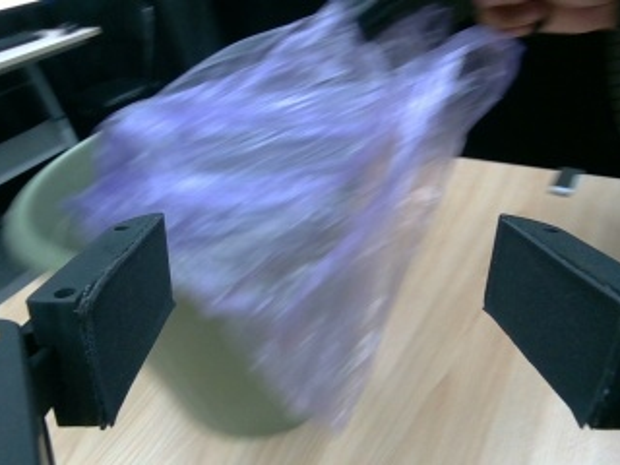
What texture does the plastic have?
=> It looks thin, crinkled and shiny, with streaks of motion blur.
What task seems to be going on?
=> Putting in or removing a bin liner
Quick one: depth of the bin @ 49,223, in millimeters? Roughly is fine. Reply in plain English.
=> Roughly 258mm.
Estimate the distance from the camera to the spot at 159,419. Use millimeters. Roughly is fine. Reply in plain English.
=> The camera is 336mm from the spot at 159,419.
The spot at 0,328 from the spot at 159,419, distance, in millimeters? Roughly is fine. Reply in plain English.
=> Looks like 315mm.
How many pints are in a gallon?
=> Eight pints
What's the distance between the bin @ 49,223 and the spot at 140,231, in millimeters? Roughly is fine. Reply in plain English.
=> About 212mm, straight-line.
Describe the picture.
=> A translucent purple plastic bag is held up beside a green bin on a light wooden table, with dark gripper jaws at either side.
